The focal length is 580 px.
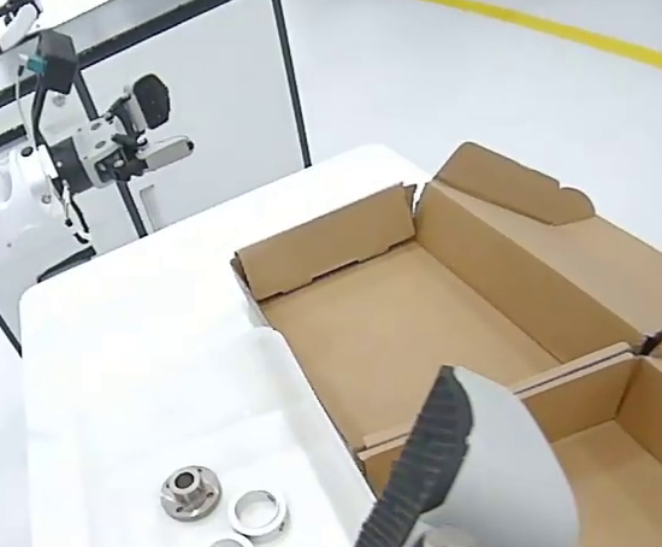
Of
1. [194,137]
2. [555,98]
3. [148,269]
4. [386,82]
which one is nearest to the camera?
[148,269]

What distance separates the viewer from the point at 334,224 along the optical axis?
0.706 metres

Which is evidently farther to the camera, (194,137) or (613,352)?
(194,137)

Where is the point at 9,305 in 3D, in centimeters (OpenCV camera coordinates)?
(-67.2, 5.1, 110.3)

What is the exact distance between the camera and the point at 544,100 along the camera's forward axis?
2492 mm

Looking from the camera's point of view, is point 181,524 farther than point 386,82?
No

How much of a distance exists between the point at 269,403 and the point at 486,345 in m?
0.210

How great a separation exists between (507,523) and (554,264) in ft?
1.730

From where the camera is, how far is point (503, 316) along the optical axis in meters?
0.623

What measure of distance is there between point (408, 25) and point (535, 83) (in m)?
1.045

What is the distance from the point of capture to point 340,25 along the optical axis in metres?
3.701

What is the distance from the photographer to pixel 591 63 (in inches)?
104.90

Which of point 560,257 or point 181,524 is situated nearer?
point 181,524

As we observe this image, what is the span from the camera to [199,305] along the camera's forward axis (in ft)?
2.358

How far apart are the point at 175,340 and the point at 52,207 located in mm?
207

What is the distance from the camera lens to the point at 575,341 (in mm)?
548

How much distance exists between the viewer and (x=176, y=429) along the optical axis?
21.77 inches

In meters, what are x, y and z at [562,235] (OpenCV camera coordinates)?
(0.262, -0.039, 0.802)

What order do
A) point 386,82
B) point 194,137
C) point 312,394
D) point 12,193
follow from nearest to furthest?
1. point 312,394
2. point 12,193
3. point 194,137
4. point 386,82

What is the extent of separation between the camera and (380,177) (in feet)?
2.900

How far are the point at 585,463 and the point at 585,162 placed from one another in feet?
5.909

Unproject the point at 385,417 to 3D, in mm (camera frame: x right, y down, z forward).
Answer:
(45, 127, 534)

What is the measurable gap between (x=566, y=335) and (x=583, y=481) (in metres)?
0.133
